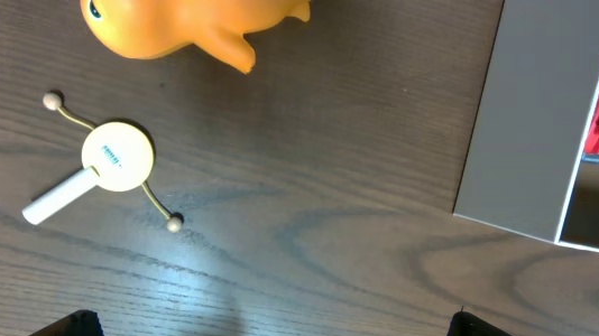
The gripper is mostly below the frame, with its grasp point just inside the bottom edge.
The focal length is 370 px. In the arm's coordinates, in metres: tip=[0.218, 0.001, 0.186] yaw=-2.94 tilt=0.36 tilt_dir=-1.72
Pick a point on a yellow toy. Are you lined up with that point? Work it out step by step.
Yellow toy: pixel (145, 28)
Spot straight below the gripper: (234, 215)
Error right in the image ≈ -0.054 m
Error up in the image ≈ 0.119 m
Image right, in the arm's axes = (cos(yaw), sin(yaw)) = (cos(-2.94), sin(-2.94)) = (-0.980, -0.200)
Image up, in the arm's axes = (-sin(yaw), cos(yaw)) = (0.200, -0.980)
Move = error right × image right + error up × image up = -0.054 × (-0.980, -0.200) + 0.119 × (0.200, -0.980) = (0.077, -0.106) m
New position = tip + move = (0.218, 0.001) + (0.077, -0.106) = (0.295, -0.105) m
Length of the move = √(0.077² + (-0.106)²) = 0.131 m
Lined up (within 0.02 m)? 0.131 ≥ 0.02, so no
